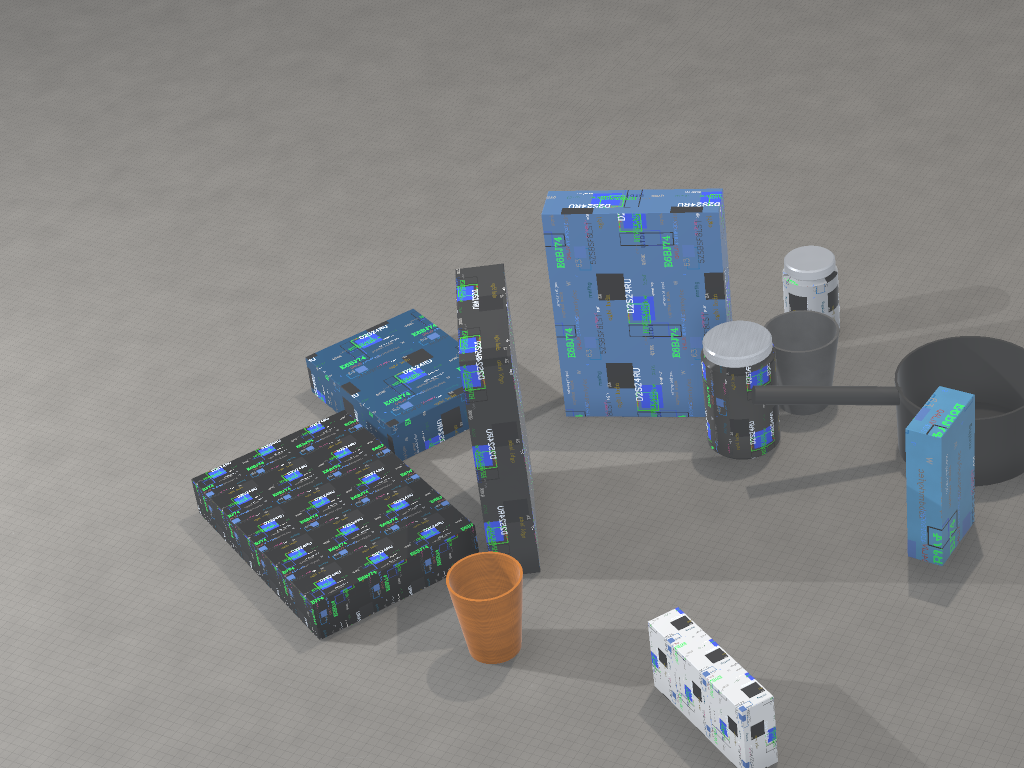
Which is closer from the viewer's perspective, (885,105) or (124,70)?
(885,105)

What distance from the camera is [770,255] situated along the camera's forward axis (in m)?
3.035

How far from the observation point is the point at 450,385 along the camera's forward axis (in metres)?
2.768

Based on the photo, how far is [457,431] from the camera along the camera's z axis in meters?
2.772

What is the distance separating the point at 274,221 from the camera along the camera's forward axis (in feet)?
10.715

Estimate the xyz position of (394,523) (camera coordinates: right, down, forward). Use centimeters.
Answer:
(-13.3, 15.8, 255.5)

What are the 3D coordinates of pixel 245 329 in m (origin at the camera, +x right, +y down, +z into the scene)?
(-0.358, -0.073, 3.032)

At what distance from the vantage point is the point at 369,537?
2.539 m

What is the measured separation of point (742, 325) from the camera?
2636 millimetres

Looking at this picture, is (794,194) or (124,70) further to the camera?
(124,70)

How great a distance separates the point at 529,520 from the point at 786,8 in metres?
1.447

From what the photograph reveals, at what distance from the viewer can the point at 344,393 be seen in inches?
109.93

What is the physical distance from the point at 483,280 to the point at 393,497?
0.928 ft

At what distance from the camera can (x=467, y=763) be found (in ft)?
7.536

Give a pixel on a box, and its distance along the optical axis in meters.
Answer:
(713,691), 2.228 meters

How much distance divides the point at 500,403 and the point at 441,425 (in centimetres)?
35.7

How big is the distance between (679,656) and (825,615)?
0.227m

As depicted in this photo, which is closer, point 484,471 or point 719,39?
point 484,471

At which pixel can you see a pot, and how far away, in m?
[948, 368], 2.678 m
